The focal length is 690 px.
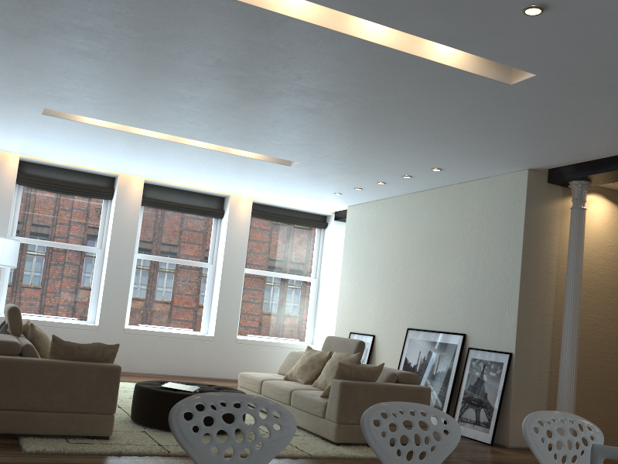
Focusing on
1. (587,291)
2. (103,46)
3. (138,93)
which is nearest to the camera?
(103,46)

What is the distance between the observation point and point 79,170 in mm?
10549

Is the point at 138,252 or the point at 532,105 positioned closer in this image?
the point at 532,105

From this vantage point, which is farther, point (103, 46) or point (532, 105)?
point (532, 105)

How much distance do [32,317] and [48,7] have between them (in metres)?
6.64

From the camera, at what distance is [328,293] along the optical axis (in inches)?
473

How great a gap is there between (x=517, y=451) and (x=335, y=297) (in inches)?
213

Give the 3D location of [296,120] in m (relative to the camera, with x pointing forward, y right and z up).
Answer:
(6.67, -0.12, 1.08)

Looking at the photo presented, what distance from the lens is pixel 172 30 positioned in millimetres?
4810

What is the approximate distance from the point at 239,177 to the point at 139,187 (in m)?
1.92

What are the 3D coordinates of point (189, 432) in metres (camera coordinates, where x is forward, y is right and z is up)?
(2.08, -0.37, -0.61)

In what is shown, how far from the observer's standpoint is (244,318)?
1166 cm

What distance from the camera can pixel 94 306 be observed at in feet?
34.7

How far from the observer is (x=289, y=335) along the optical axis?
12.0 metres

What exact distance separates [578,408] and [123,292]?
6.56 meters

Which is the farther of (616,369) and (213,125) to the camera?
(616,369)

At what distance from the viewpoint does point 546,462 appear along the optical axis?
271 cm

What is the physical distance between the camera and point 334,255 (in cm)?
1213

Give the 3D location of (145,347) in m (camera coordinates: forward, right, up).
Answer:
(10.55, -2.54, -1.79)

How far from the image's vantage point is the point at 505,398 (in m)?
7.36

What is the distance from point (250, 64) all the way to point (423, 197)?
454 centimetres

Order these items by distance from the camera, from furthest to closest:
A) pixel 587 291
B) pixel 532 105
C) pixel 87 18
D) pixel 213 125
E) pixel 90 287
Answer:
pixel 90 287
pixel 587 291
pixel 213 125
pixel 532 105
pixel 87 18

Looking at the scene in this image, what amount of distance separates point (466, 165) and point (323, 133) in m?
1.77
